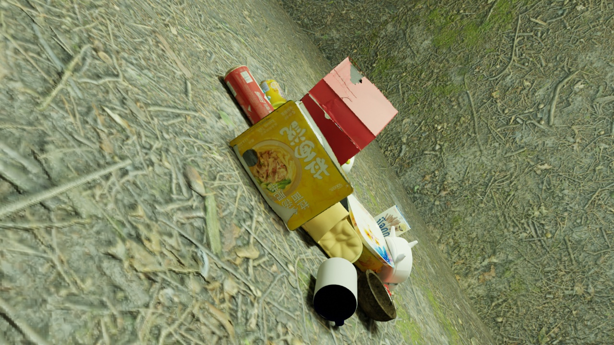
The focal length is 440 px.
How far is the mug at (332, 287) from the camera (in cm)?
83.1
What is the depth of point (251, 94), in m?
1.05
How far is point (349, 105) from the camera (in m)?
1.13
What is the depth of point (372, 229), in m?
1.13
